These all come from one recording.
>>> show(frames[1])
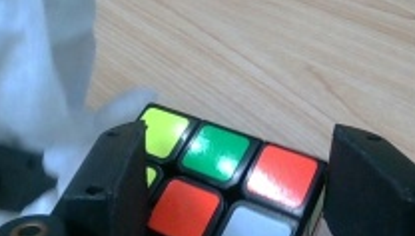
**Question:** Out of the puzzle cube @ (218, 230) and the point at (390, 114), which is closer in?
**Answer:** the puzzle cube @ (218, 230)

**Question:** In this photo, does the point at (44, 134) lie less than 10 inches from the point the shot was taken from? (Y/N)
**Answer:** Y

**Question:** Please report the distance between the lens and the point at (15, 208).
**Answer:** about 5.0 inches

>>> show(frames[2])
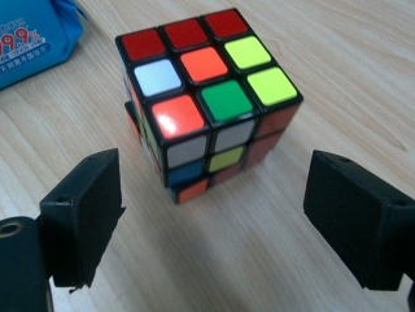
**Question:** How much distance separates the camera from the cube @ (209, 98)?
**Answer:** about 4.0 inches

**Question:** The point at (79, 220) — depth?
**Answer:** about 2.5 inches

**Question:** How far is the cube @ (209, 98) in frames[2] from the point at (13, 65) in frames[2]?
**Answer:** about 4.8 inches

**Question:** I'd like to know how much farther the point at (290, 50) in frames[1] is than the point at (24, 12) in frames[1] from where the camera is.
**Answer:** about 4.4 inches

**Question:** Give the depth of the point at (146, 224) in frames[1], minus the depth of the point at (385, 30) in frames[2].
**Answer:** -4.6 inches

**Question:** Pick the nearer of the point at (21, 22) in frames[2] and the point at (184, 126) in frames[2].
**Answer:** the point at (184, 126) in frames[2]

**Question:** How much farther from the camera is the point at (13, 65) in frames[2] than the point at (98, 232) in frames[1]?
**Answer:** 3.2 inches

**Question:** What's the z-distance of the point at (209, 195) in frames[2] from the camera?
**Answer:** about 5.6 inches

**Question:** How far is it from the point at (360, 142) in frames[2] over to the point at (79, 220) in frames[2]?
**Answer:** about 6.1 inches

